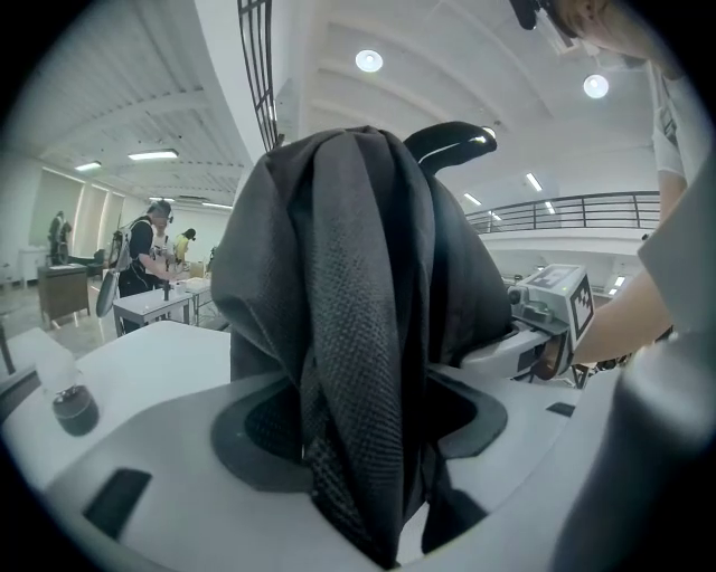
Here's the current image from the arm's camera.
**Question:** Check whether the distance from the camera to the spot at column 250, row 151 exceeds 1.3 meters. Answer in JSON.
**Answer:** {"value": true}

